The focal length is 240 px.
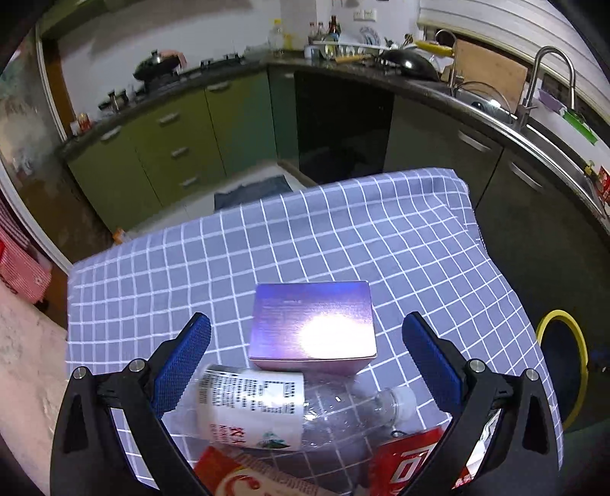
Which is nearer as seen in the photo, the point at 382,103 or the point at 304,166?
the point at 382,103

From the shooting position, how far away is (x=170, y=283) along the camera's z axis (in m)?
0.241

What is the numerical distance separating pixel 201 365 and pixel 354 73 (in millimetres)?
980

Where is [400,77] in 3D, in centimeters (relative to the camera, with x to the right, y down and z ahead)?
(38.1, -68.4, 66.9)

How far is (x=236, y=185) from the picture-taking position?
151.1cm

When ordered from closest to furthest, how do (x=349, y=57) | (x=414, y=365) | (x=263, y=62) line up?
(x=414, y=365), (x=349, y=57), (x=263, y=62)

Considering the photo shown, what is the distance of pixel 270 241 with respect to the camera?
272 mm

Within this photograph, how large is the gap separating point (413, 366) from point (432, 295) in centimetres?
8.3

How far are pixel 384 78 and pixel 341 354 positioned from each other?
0.889 metres

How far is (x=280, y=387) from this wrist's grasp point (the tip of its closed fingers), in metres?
0.055

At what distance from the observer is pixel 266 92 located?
1.160 meters

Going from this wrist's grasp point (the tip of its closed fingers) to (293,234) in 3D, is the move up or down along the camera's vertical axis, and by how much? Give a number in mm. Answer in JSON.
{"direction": "up", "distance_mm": 55}

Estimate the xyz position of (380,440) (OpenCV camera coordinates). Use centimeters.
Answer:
(6.6, 16.2, 14.2)

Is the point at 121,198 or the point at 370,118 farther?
the point at 121,198

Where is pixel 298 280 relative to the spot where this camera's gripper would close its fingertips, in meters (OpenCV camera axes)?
(-0.005, -0.004, 0.115)

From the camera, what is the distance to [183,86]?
34.28 inches

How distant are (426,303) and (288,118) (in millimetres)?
1302

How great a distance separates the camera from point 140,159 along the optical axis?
98.3cm

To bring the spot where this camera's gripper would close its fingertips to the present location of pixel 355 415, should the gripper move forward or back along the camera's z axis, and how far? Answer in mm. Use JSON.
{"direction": "forward", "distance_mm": 30}

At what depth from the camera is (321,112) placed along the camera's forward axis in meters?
0.968

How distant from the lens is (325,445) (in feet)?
0.474

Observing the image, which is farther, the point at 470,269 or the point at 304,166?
the point at 304,166

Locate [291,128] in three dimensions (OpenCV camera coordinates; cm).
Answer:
(-7.3, -72.3, 123.4)

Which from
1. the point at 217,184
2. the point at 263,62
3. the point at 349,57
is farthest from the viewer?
the point at 217,184

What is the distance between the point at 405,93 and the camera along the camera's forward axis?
580 millimetres

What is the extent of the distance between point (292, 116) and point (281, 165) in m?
0.455
